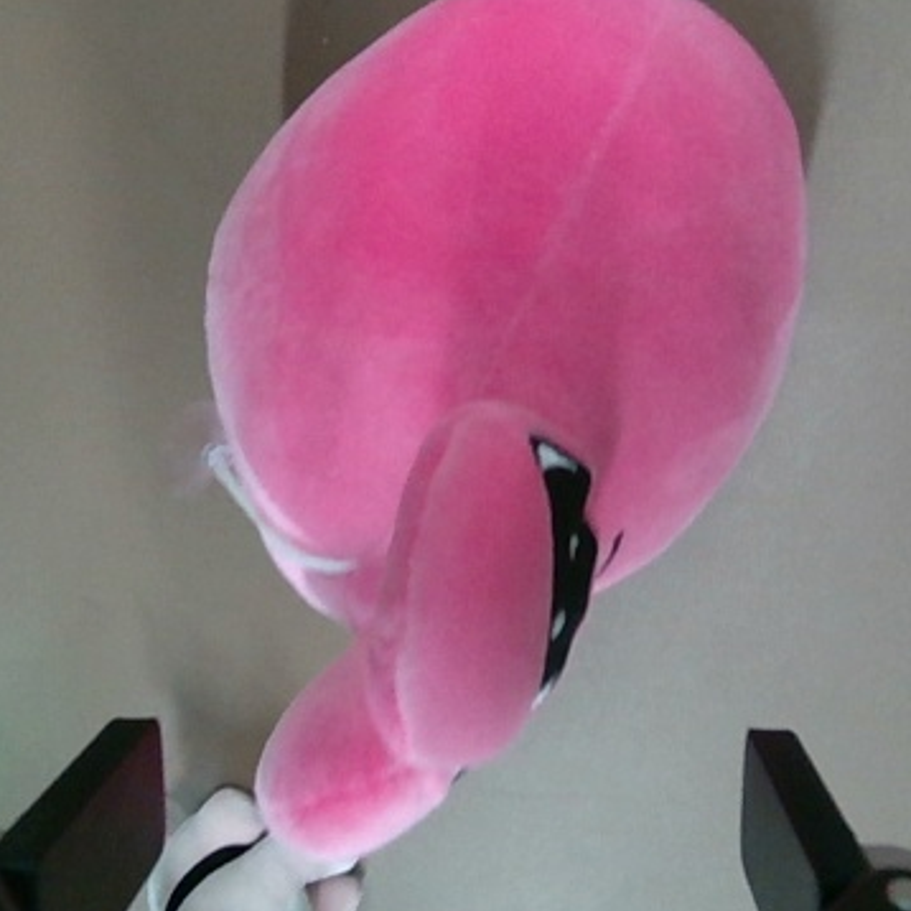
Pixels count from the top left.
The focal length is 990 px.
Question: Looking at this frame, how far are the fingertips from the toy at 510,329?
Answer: 8.3 centimeters

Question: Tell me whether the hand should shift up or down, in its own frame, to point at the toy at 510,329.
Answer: up

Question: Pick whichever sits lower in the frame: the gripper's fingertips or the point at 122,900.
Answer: the point at 122,900

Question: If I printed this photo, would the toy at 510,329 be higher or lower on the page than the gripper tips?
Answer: higher

